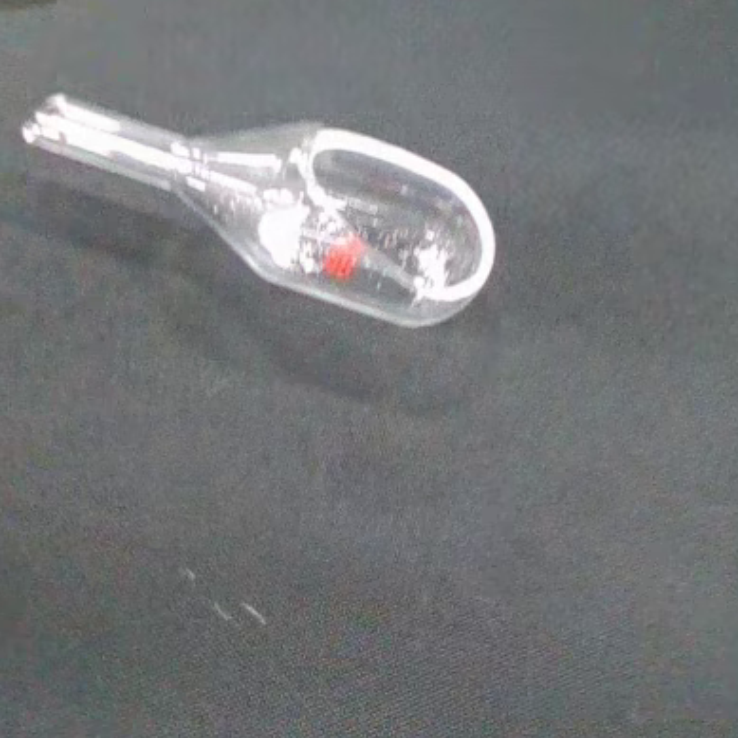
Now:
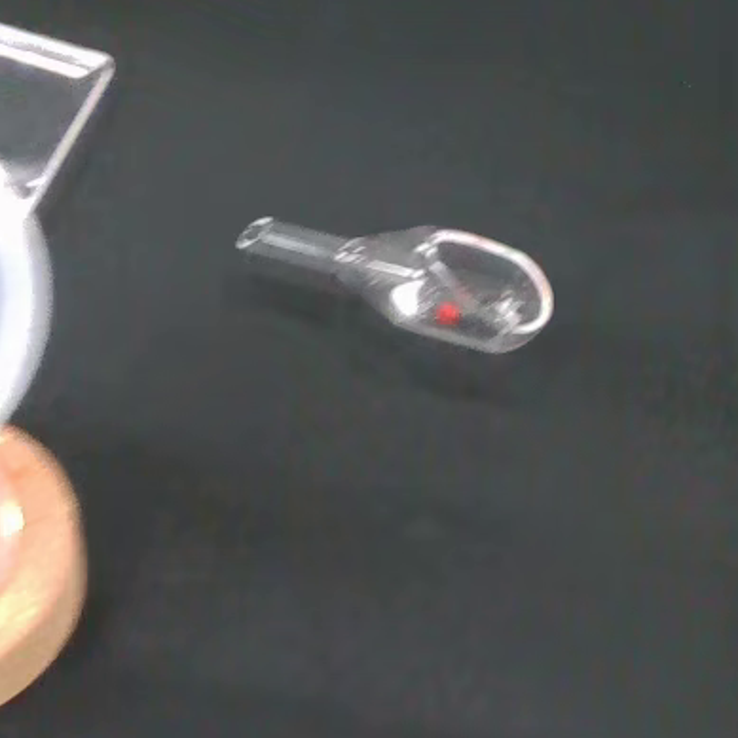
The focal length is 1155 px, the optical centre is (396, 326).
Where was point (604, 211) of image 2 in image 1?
[596, 122]
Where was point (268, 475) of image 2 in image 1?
[9, 509]
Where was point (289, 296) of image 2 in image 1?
[95, 221]
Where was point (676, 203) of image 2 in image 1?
[702, 118]
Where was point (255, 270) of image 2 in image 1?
[47, 175]
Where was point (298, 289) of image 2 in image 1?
[113, 210]
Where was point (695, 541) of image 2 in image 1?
[690, 647]
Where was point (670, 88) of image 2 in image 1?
out of view
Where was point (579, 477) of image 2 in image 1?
[517, 531]
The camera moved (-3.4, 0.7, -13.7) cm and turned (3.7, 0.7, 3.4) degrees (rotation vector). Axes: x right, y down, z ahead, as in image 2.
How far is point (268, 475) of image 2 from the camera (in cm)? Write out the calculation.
Match in image 1: (9, 509)
Lens distortion: small
With the camera's turn undone = (9, 509) rotated by (-3.7, -0.7, -3.4) degrees = (2, 611)
Parallax in x = 2 - 268 = -266 px
Pixels from centre = 2 - 396 = -394 px
Depth = (focal length * move right - pixels from centre * move ahead) / parallax = (1155 * (-3.4) - (-394) * (-13.7)) / (-266) = (-3927 - 5397.8) / (-266) = -9324.8 / (-266) = 35.1 cm
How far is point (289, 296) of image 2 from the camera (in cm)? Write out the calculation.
Match in image 1: (95, 221)
Lens distortion: small
With the camera's turn undone = (95, 221) rotated by (-3.7, -0.7, -3.4) degrees = (77, 314)
Parallax in x = 77 - 289 = -212 px
Pixels from centre = 77 - 396 = -319 px
Depth = (focal length * move right - pixels from centre * move ahead) / parallax = (1155 * (-3.4) - (-319) * (-13.7)) / (-212) = (-3927 - 4370.3) / (-212) = -8297.3 / (-212) = 39.1 cm
